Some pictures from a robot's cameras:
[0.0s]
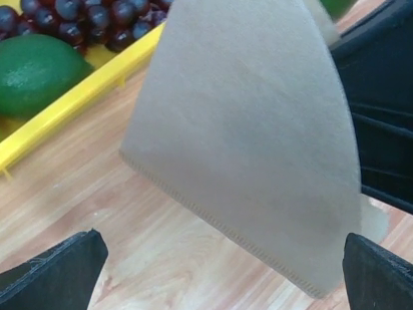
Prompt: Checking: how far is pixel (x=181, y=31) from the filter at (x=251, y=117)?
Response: 1.5 inches

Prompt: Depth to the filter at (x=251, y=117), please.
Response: 5.9 inches

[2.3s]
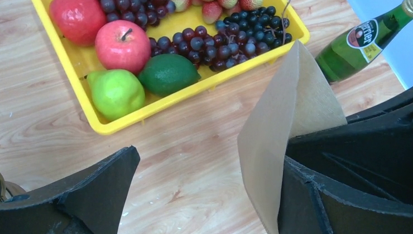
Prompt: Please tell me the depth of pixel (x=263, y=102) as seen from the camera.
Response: 5.5 inches

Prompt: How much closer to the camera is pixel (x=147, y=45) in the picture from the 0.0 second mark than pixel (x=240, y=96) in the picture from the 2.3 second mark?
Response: 2.3 inches

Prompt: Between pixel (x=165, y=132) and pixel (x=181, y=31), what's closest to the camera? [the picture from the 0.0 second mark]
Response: Pixel (x=181, y=31)

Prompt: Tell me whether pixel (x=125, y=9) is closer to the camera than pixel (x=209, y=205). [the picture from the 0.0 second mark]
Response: No

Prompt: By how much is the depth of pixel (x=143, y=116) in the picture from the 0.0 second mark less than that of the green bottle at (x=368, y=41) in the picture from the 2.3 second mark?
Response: 6.8 inches

